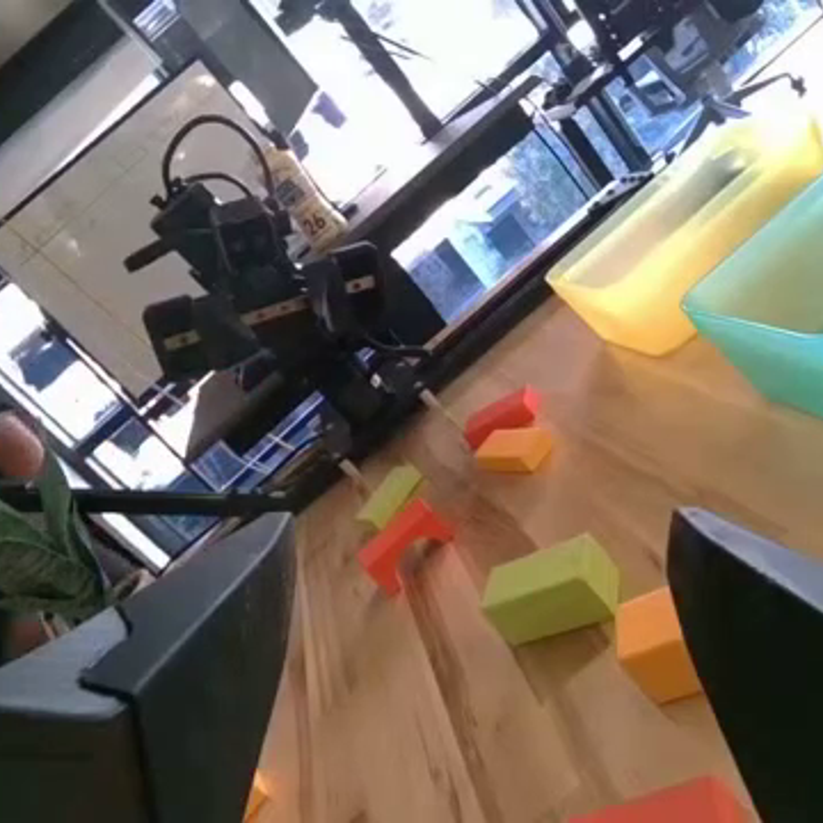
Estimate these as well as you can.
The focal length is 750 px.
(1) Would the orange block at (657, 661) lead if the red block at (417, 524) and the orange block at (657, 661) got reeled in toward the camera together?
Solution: yes
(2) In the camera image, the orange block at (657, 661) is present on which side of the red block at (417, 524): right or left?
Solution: right
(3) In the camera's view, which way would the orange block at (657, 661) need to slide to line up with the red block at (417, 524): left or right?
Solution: left
